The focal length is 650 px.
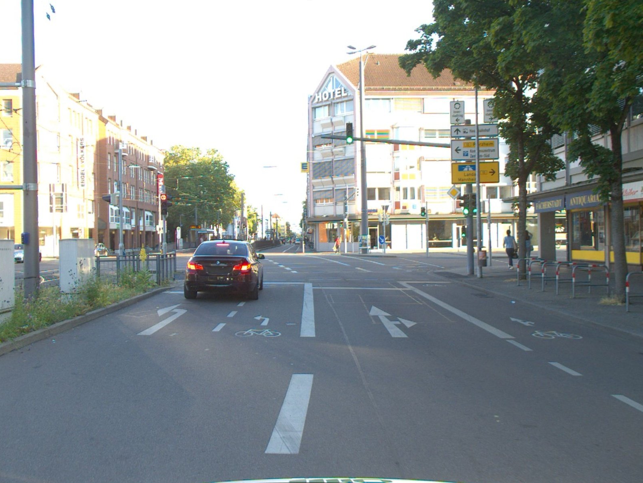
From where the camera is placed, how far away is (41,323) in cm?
1033

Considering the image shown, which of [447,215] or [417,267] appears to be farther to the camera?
[447,215]

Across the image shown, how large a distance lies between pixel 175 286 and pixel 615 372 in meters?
14.5

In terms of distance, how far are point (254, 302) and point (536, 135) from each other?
11654 millimetres

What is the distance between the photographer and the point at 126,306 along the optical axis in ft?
47.9

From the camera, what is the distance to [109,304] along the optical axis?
14.1 meters

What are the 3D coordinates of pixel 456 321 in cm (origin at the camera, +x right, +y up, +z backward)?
(268, -151, -1293)

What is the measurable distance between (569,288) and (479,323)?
7.64 metres

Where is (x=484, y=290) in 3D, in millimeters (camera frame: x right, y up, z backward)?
(4986, -1427, -19948)

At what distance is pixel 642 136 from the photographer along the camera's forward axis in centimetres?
2234

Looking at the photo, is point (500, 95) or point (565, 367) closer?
point (565, 367)

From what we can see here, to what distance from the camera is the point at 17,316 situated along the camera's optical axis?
9733 millimetres

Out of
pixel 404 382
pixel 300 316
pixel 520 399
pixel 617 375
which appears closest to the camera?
pixel 520 399

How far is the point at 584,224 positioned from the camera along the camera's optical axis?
28.4m

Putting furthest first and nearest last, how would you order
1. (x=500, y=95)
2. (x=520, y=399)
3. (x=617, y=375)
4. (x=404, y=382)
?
1. (x=500, y=95)
2. (x=617, y=375)
3. (x=404, y=382)
4. (x=520, y=399)

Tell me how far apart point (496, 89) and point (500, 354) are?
46.2 feet

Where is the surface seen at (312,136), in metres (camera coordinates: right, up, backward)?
(-0.99, 11.41, -73.75)

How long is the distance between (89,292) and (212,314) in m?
2.73

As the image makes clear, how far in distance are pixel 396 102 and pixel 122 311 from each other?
59625mm

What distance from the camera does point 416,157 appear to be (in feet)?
231

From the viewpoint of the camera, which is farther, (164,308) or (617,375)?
(164,308)

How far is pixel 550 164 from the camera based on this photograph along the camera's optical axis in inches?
997

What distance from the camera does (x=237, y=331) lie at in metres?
11.3
